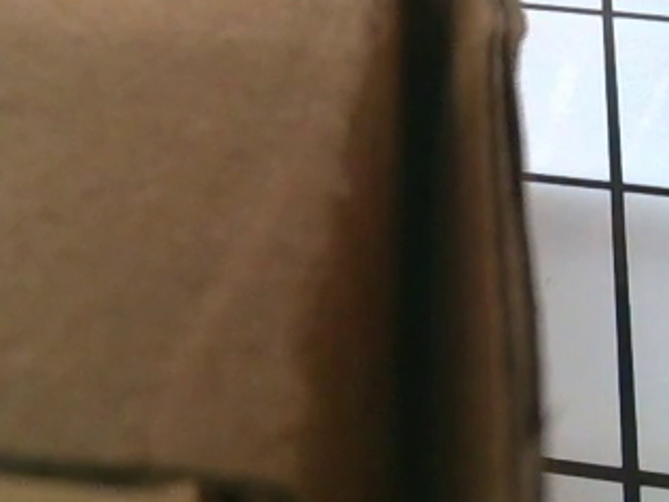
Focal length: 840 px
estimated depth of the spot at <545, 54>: 0.307 meters
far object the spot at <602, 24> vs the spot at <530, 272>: the spot at <602, 24>
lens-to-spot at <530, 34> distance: 0.316 meters
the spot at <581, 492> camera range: 0.191 meters
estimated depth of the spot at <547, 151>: 0.271 meters
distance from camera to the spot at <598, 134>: 0.275 meters
